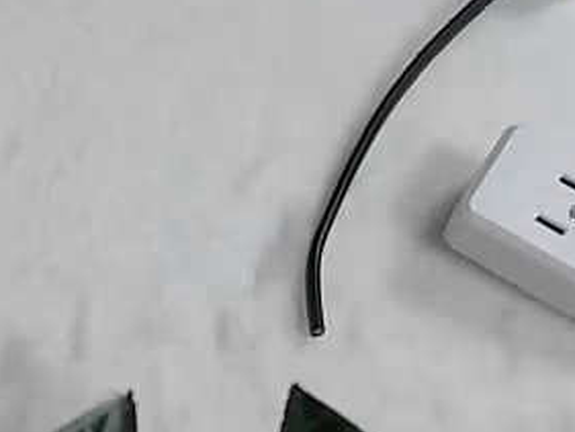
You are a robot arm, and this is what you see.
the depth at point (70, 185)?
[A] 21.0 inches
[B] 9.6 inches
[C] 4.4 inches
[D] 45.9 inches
B

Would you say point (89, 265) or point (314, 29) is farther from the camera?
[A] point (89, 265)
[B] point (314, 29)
B

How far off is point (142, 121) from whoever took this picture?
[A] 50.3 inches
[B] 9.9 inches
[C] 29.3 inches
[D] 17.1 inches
B

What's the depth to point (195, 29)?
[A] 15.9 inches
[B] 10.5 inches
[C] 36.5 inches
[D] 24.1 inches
B

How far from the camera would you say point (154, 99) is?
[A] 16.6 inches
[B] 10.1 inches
B

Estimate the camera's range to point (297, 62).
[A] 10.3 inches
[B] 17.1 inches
A

